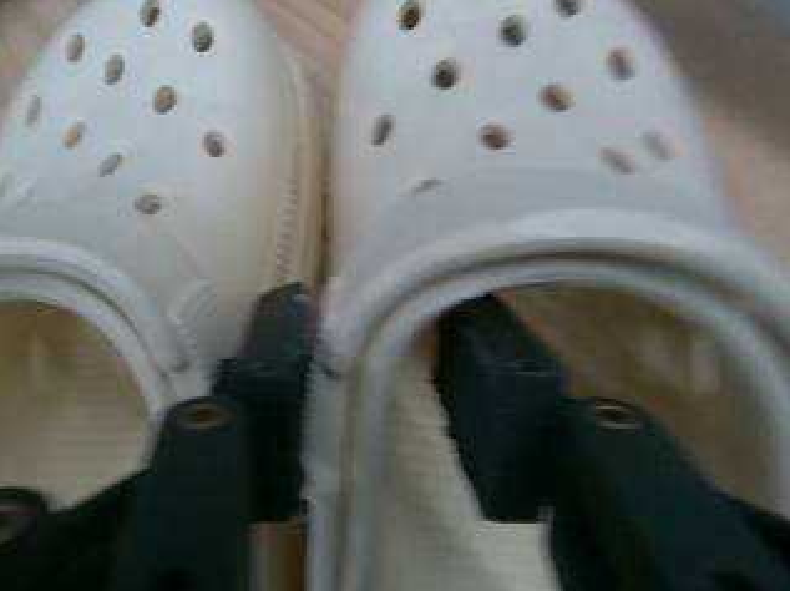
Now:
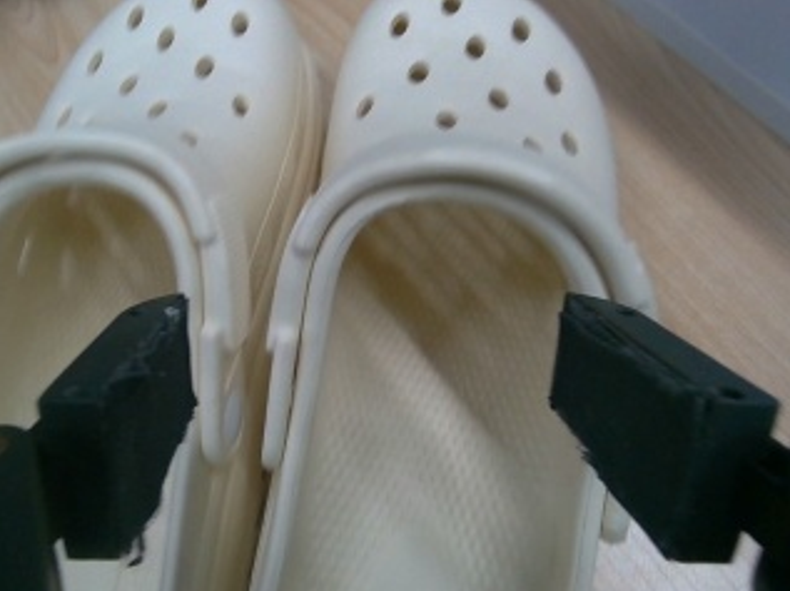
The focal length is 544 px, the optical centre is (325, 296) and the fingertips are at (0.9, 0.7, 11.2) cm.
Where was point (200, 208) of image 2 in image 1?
[158, 326]
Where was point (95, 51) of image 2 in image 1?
[32, 96]
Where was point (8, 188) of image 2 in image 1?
out of view
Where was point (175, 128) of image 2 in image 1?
[133, 187]
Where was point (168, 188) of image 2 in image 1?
[111, 302]
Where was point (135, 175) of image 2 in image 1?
[68, 287]
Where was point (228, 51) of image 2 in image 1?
[191, 74]
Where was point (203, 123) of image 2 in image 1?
[168, 175]
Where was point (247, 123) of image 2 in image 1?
[225, 167]
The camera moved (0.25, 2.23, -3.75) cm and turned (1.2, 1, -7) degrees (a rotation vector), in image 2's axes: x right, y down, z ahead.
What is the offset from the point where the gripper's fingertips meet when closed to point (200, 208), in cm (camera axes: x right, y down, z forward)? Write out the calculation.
In image 1: (158, 326)
Lens distortion: small
Corrected for the turn = (158, 326) rotated by (-1.2, -1, 7) degrees = (144, 316)
Disparity in y = 316 - 208 = 108 px
Pixels from centre = 316 - 296 = 20 px
Depth = (focal length * move down - pixels from centre * move ahead) / disparity = (544 * 2.23 - 20 * (-3.75)) / 108 = (1213.12 - (-75)) / 108 = 1288.12 / 108 = 11.9 cm
Right of the camera = (x - centre x) * depth / focal length = (200 - 325) * 11.9 / 544 = -2.7 cm
Down from the camera = (y - centre y) * depth / focal length = (208 - 296) * 11.9 / 544 = -1.9 cm
Offset = (right, down, depth) - fingertips = (-2.7, -1.9, 11.9) - (0.9, 0.7, 11.2) = (-3.6, -2.6, 0.7) cm
Would closing now pinch that exact spot? no
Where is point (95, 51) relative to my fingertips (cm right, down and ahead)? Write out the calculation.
In image 1: (32, 96)
Lens distortion: small
Corrected for the turn = (32, 96) rotated by (-1.2, -1, 7) degrees = (48, 72)
Disparity in x = 48 - 95 = -47 px
Pixels from centre = 48 - 325 = -277 px
Depth = (focal length * move right - pixels from centre * move ahead) / disparity = (544 * 0.25 - (-277) * (-3.75)) / (-47) = (136 - 1038.75) / (-47) = -902.75 / (-47) = 19.2 cm
Right of the camera = (x - centre x) * depth / focal length = (95 - 325) * 19.2 / 544 = -8.1 cm
Down from the camera = (y - centre y) * depth / focal length = (51 - 296) * 19.2 / 544 = -8.6 cm
Offset = (right, down, depth) - fingertips = (-8.1, -8.6, 19.2) - (0.9, 0.7, 11.2) = (-9.0, -9.3, 8.0) cm
Would closing now pinch that exact spot? no
